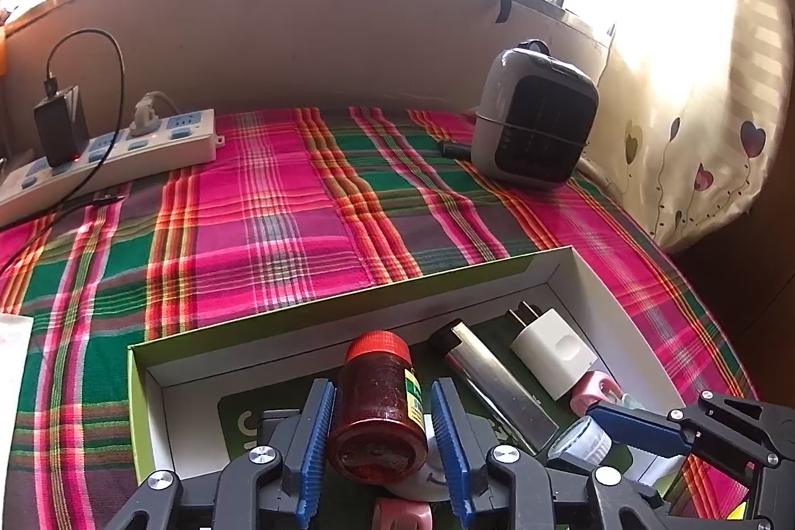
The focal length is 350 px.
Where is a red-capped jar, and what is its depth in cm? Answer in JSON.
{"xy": [375, 438], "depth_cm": 9.8}
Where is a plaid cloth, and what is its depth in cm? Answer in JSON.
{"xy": [310, 205], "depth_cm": 23.4}
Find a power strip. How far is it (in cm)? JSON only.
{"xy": [185, 139], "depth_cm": 23.2}
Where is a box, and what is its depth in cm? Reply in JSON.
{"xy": [191, 383], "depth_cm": 13.5}
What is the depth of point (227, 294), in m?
0.170
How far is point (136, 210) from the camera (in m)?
0.203
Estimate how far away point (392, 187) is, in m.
0.263
